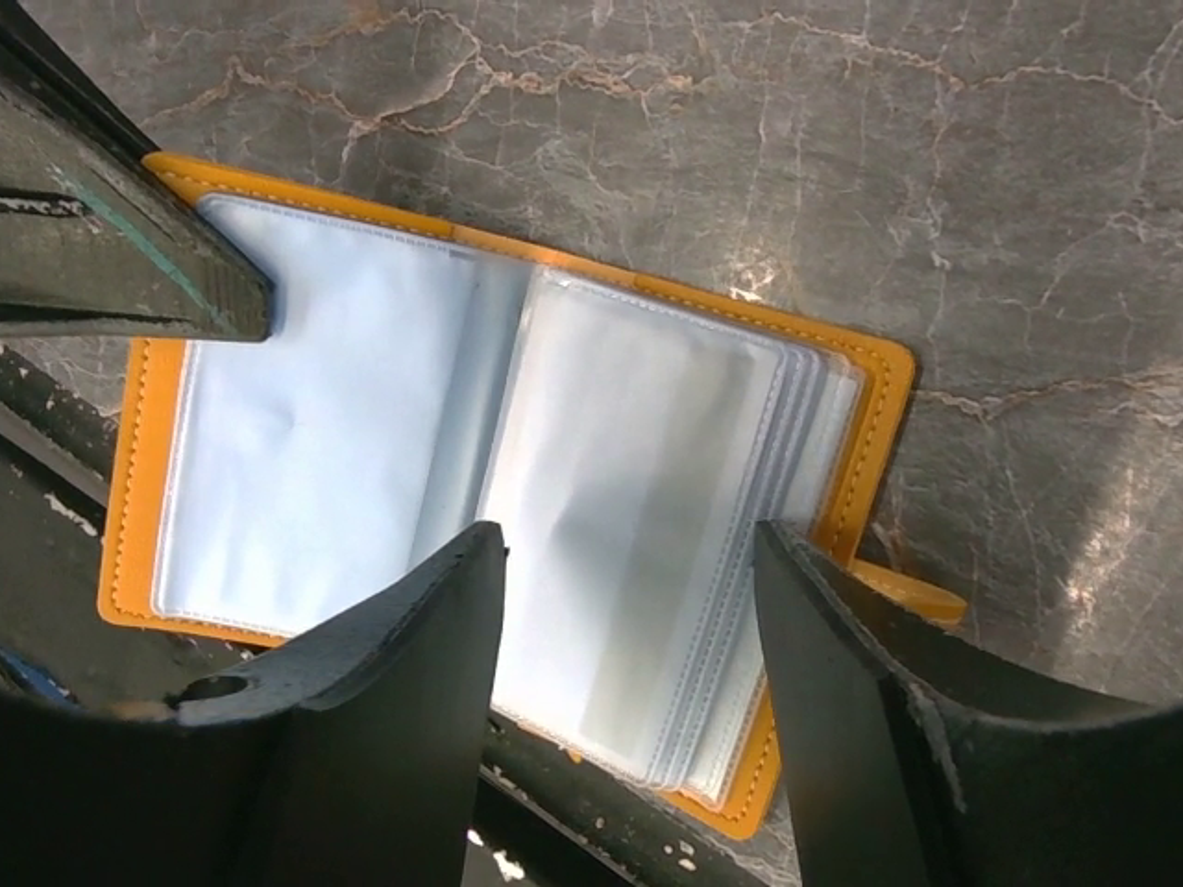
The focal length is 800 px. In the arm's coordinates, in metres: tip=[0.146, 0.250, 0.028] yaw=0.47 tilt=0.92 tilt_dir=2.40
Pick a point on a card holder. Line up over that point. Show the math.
Card holder: at (729, 812)
Going straight down, the gripper lands at: (646, 532)
Error right in the picture ≈ 0.014 m
Error up in the picture ≈ -0.056 m
Picture right, in the arm's axes = (cos(yaw), sin(yaw)) = (cos(0.47), sin(0.47)) = (0.892, 0.453)
Picture up, in the arm's axes = (-sin(yaw), cos(yaw)) = (-0.453, 0.892)
Move = error right × picture right + error up × picture up = 0.014 × (0.892, 0.453) + (-0.056) × (-0.453, 0.892) = (0.038, -0.044) m
New position = tip + move = (0.146, 0.250) + (0.038, -0.044) = (0.184, 0.206) m
Distance to move = √(0.038² + (-0.044)²) = 0.058 m
Lined up to begin with (within 0.02 m)? 0.058 ≥ 0.02, so no
